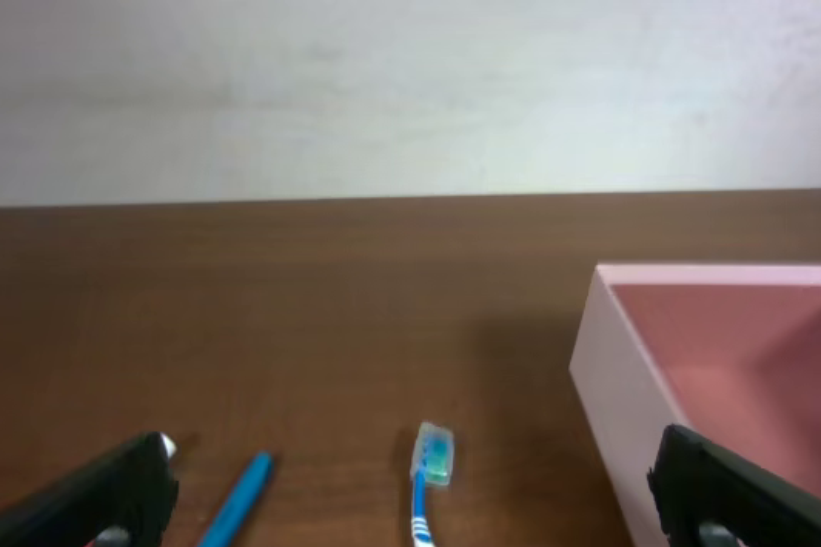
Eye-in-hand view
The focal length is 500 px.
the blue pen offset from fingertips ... left: 9.9cm / down: 15.6cm / forward: 10.4cm
